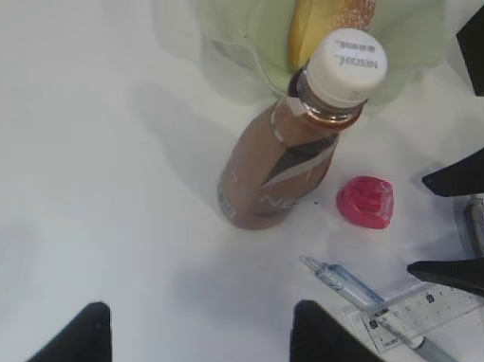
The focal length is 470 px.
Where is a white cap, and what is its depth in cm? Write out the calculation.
Pixel: (347, 65)
Opposite edges: (322, 99), (370, 36)
Size in pixels = √((370 − 322)² + (99 − 36)²) = 79 px
Actual size ≈ 3.4 cm
Depth = focal length × actual size / size in pixels = 470 × 3.4 / 79 = 20.2 cm
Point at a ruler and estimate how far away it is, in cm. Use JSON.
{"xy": [437, 305], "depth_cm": 33.7}
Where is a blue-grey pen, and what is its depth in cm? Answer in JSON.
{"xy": [332, 275], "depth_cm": 33.5}
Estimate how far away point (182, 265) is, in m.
0.330
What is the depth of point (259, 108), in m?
0.388
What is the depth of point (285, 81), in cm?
38.9
